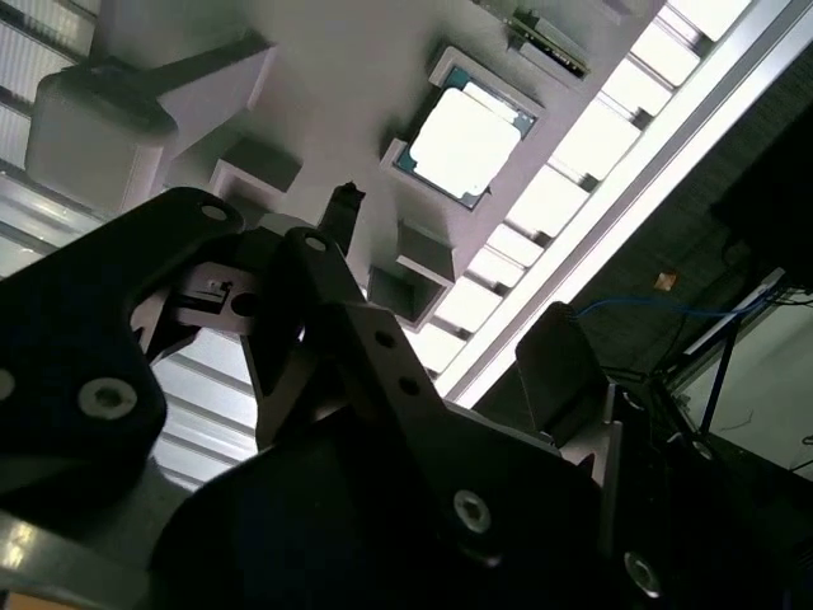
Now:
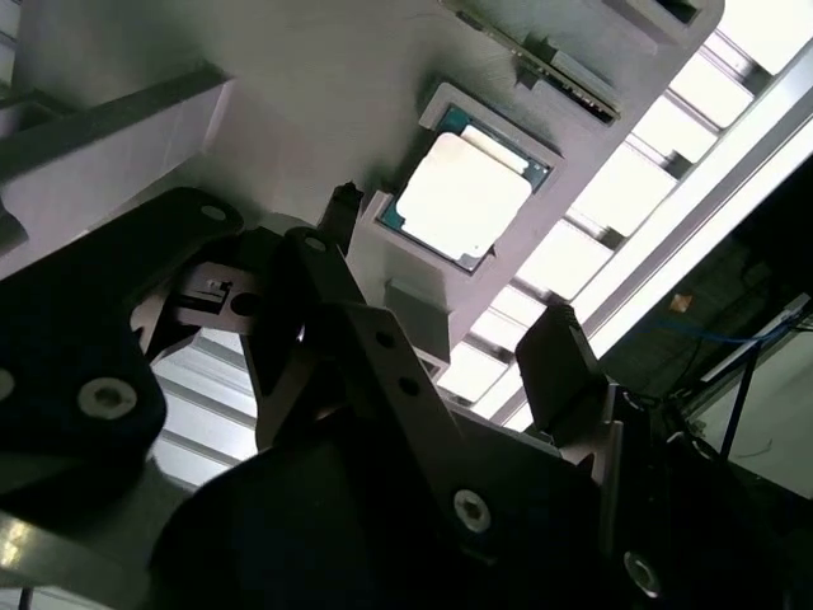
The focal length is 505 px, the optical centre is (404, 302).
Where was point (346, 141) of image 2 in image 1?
[367, 98]
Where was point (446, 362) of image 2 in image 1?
[451, 283]
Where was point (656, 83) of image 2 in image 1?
[620, 47]
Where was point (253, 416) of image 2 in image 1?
hidden
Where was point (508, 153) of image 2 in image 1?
[501, 105]
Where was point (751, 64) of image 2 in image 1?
[698, 33]
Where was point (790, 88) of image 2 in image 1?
[729, 52]
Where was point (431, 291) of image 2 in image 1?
[437, 228]
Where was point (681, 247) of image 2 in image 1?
[646, 189]
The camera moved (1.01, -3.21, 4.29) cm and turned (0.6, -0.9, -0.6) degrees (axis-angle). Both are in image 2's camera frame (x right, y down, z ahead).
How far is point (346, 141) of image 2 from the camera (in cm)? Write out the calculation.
In image 1: (367, 98)
Lens distortion: small
Without the rotation = (367, 98) rotated by (-0.6, 0.9, 0.6) degrees = (377, 104)
Disparity in y = 104 - 141 = -37 px
Pixels from centre = 104 - 302 = -198 px
Depth = (focal length * move down - pixels from centre * move ahead) / disparity = (505 * (-3.21) - (-198) * 4.29) / (-37) = (-1621.05 - (-849.42)) / (-37) = -771.63 / (-37) = 20.9 cm
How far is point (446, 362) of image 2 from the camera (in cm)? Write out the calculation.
In image 1: (451, 283)
Lens distortion: small
Without the rotation = (451, 283) rotated by (-0.6, 0.9, 0.6) degrees = (459, 289)
Disparity in y = 289 - 362 = -73 px
Pixels from centre = 289 - 302 = -13 px
Depth = (focal length * move down - pixels from centre * move ahead) / disparity = (505 * (-3.21) - (-13) * 4.29) / (-73) = (-1621.05 - (-55.77)) / (-73) = -1565.28 / (-73) = 21.4 cm
